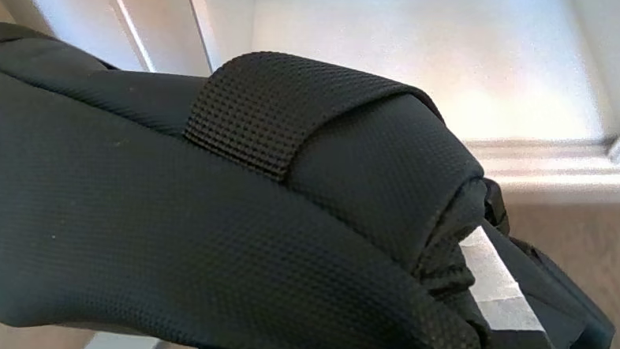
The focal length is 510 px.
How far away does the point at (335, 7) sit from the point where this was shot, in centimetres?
approximately 122.1 cm
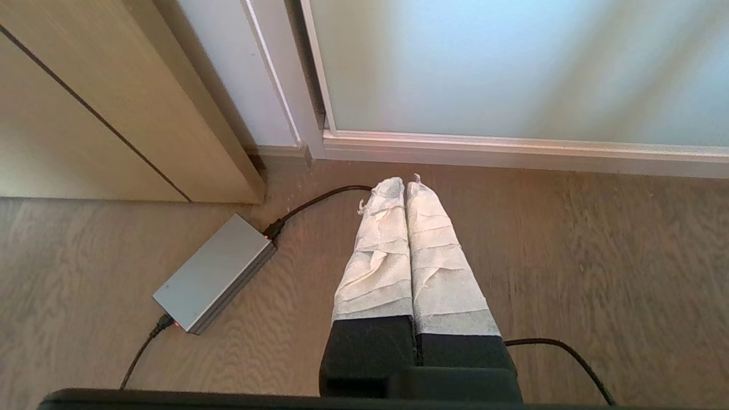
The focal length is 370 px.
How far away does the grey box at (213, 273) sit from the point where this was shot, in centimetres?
approximately 68.2 cm
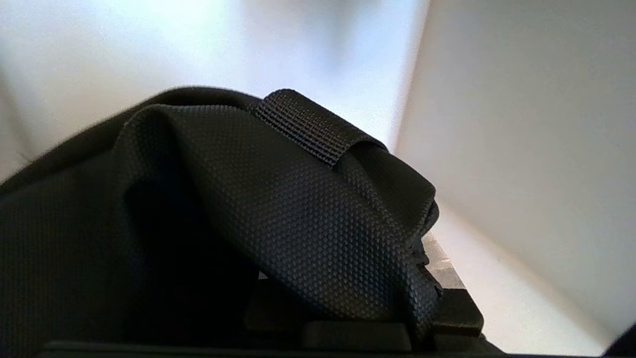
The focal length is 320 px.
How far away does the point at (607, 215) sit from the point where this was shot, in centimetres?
approximately 44.4 cm
